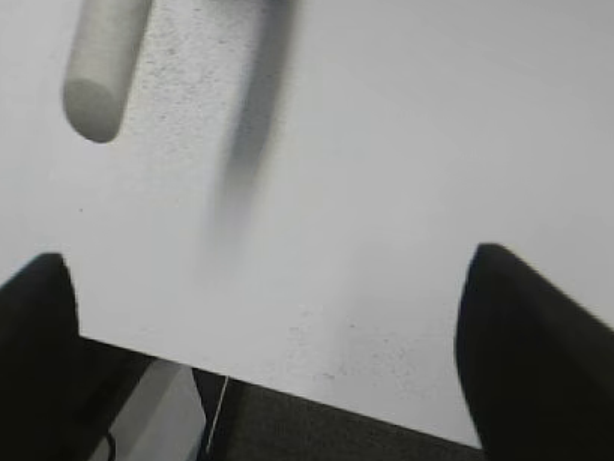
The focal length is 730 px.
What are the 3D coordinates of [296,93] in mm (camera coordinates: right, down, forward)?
(-5, -67, 357)

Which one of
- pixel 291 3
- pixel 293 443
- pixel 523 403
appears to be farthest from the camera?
pixel 293 443

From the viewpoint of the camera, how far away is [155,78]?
0.35 meters

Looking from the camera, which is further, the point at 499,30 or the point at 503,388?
the point at 499,30

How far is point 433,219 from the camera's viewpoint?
1.192 ft

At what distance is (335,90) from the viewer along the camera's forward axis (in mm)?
357

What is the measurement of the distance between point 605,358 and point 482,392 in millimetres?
30

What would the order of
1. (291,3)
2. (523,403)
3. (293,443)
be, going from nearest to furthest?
(523,403)
(291,3)
(293,443)

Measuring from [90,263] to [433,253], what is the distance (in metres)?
0.17

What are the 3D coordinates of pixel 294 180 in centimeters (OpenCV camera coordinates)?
(-0.6, -2.4, 36.0)

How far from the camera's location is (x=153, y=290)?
36.4 cm

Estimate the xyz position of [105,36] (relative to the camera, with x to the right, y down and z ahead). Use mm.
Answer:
(-58, -55, 206)

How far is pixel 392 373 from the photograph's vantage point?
372 mm

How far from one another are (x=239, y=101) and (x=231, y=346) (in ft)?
0.39

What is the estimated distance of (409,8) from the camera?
1.162 feet

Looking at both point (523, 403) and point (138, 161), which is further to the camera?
point (138, 161)

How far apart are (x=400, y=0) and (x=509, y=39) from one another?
0.06m

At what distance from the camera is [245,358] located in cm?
36.8

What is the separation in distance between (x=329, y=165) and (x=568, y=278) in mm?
127

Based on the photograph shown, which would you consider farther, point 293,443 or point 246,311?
point 293,443

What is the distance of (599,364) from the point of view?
0.09 m

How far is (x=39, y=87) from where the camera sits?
354 mm

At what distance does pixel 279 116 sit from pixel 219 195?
0.05 m
